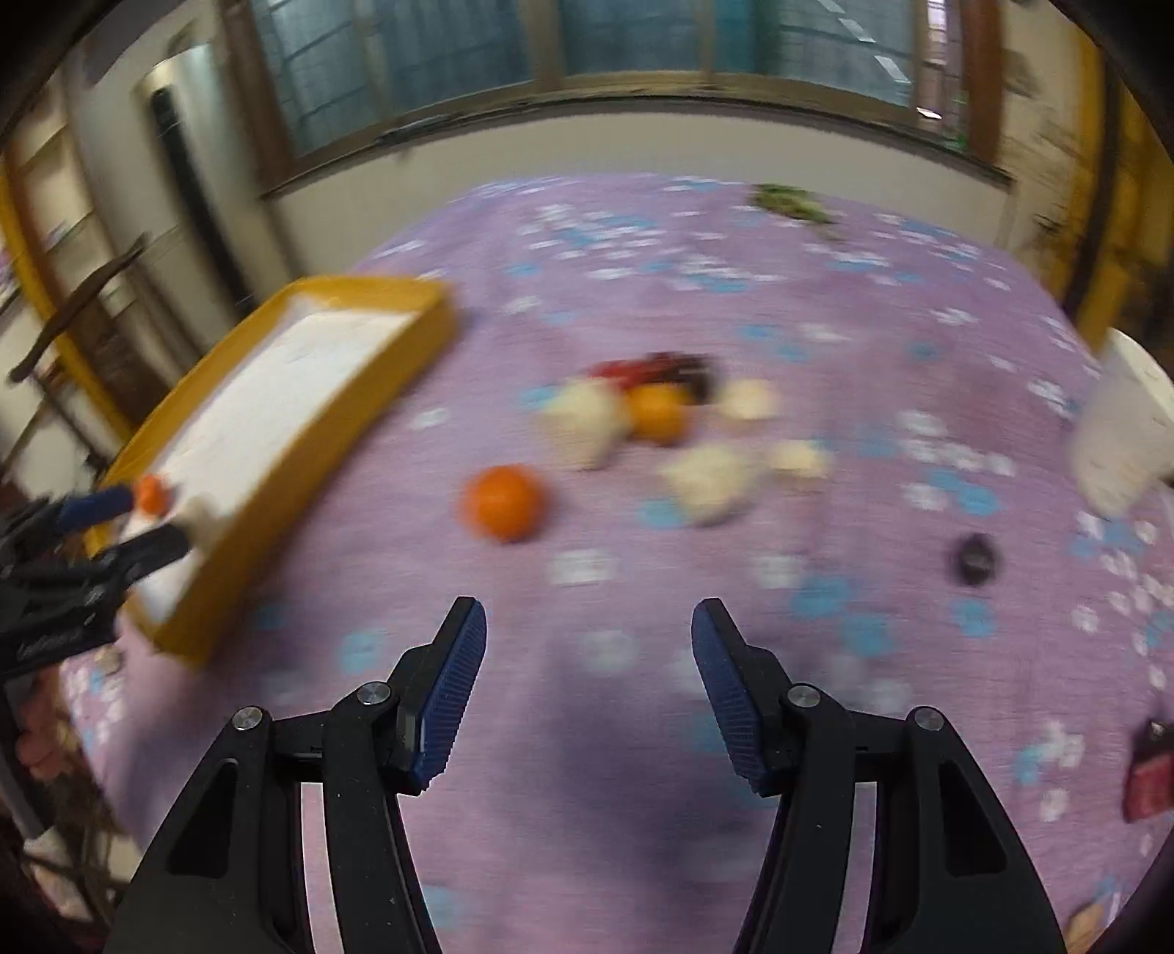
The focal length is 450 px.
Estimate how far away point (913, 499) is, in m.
0.184
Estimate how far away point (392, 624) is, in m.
0.180
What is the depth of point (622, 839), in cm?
11.9
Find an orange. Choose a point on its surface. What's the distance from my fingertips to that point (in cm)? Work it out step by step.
Where the fingertips would meet: pixel (587, 614), depth ≈ 12.9 cm
Orange: pixel (503, 498), depth ≈ 18.1 cm
Forward = object depth - fingertip depth = 18.1 - 12.9 = 5.2 cm
Right of the fingertips ≈ -3.3 cm
Down from the fingertips ≈ -3.3 cm
Distance = √(forward² + right² + down²) = √(5.2² + (-3.3)² + (-3.3)²) = 7.0 cm
